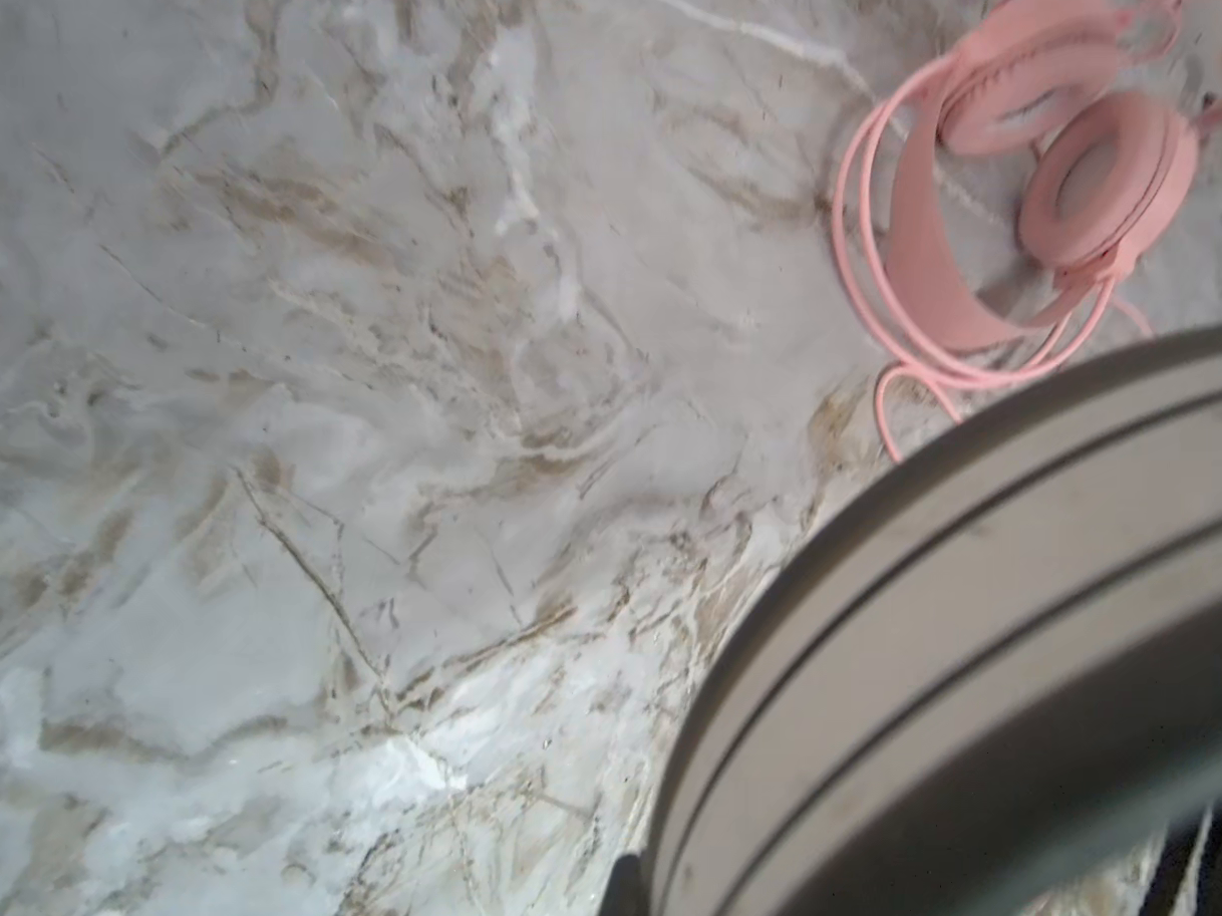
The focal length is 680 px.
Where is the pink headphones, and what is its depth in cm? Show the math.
Pixel: (1022, 80)
Endpoints: (843, 280), (1179, 114)
Size in pixels = sqrt((1179 - 843)^2 + (280 - 114)^2) = 375 px
Real size: about 20.7 cm
Distance = focal length * real size / size in pixels = 680 * 20.7 / 375 = 37.5 cm
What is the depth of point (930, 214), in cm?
37.2
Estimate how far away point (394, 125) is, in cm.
30.1
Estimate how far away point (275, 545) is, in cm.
25.7
